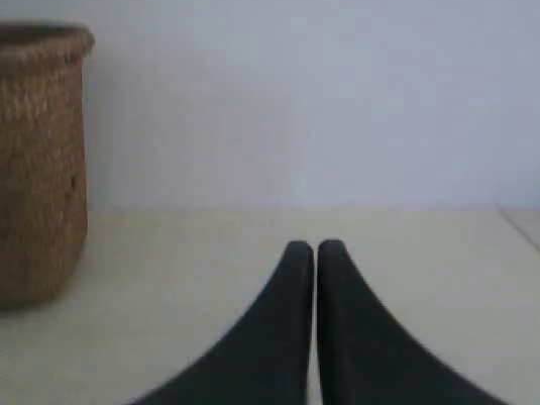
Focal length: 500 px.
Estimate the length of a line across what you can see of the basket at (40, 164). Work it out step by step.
True size ≈ 29.7 cm
Opposite edges: (47, 24), (47, 300)
Size in the image = 300 − 24 = 276 px
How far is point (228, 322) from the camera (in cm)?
46.8
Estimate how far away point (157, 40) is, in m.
0.608
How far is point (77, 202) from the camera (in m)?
0.508
